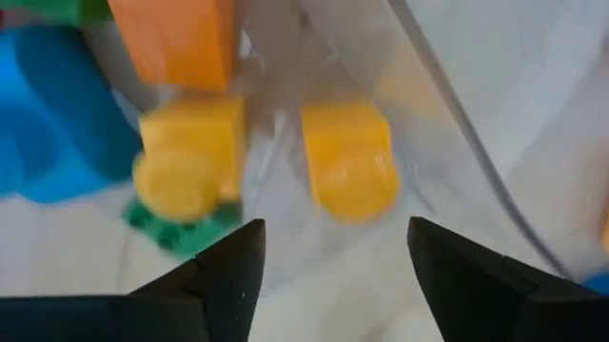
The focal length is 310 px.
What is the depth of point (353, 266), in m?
0.198
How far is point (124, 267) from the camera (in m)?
0.183
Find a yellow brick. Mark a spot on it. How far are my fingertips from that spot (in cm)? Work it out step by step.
Where the fingertips would meet: at (335, 228), depth ≈ 11.0 cm
Yellow brick: at (366, 199), depth ≈ 10.3 cm
Forward = object depth − fingertip depth = 10.3 − 11.0 = -0.7 cm
Right of the fingertips ≈ 1.0 cm
Down from the fingertips ≈ -1.0 cm
Distance = √(forward² + right² + down²) = √((-0.7)² + 1.0² + (-1.0)²) = 1.6 cm
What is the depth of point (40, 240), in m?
0.168
